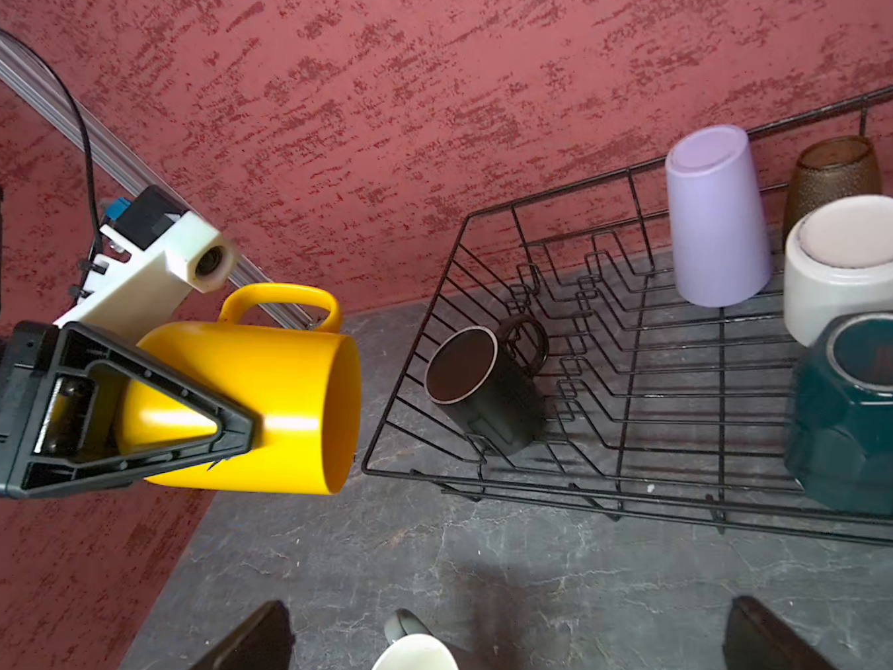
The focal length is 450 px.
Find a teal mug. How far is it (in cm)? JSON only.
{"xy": [870, 425], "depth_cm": 22.6}
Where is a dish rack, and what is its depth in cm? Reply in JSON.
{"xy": [643, 390], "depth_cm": 44.3}
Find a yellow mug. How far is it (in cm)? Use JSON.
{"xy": [280, 390], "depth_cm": 20.6}
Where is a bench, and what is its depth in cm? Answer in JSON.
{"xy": [596, 589], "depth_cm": 36.2}
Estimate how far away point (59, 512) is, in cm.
58.8
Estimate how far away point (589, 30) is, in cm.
39.9
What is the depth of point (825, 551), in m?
0.31
